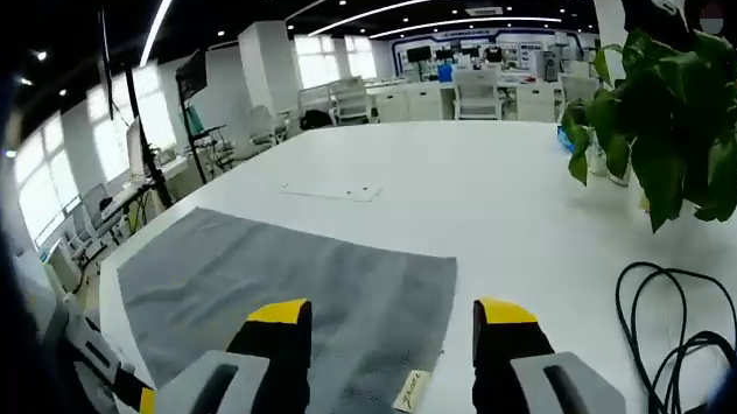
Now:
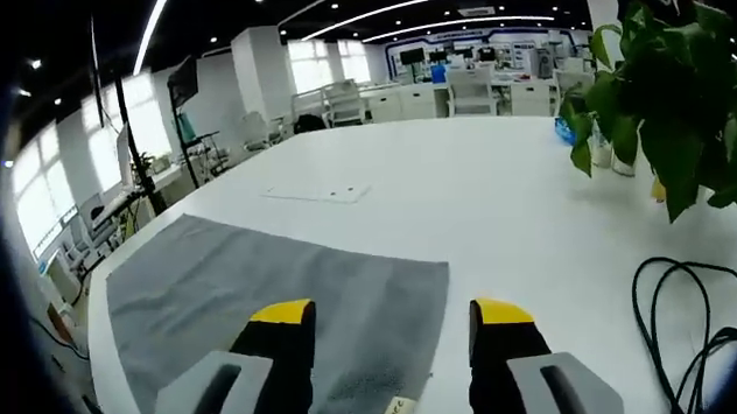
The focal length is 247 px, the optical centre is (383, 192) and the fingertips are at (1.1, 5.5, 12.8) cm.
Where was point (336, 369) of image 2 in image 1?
[359, 349]
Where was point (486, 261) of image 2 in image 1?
[489, 259]
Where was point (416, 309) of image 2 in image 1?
[428, 300]
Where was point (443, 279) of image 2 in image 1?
[452, 273]
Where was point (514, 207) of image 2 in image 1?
[515, 211]
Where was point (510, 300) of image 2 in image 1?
[513, 300]
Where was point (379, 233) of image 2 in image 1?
[394, 231]
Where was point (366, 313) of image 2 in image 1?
[385, 302]
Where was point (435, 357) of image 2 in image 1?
[446, 338]
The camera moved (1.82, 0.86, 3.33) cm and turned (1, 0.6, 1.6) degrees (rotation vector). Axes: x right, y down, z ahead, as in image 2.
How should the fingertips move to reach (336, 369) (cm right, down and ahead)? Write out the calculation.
Match in image 1: (359, 349)
Lens distortion: too large to triangulate
Depth: about 15.6 cm
Right of the camera: about -3.7 cm
Down from the camera: about 14.1 cm
From the fingertips = (right, down, depth) - fingertips = (-3.7, 14.1, 15.6) - (1.1, 5.5, 12.8) = (-4.8, 8.6, 2.8) cm
Would the fingertips close on that exact spot? no
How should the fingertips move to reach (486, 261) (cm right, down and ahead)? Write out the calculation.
Match in image 1: (489, 259)
Lens distortion: small
Without the rotation = (489, 259) rotated by (-1, -0.6, -1.6) degrees = (488, 260)
Disparity in x = 488 - 486 = 2 px, too small to triangulate
Depth: about 23.3 cm
Right of the camera: about 10.7 cm
Down from the camera: about 7.3 cm
From the fingertips = (right, down, depth) - fingertips = (10.7, 7.3, 23.3) - (1.1, 5.5, 12.8) = (9.6, 1.8, 10.5) cm
Would the fingertips close on that exact spot? no
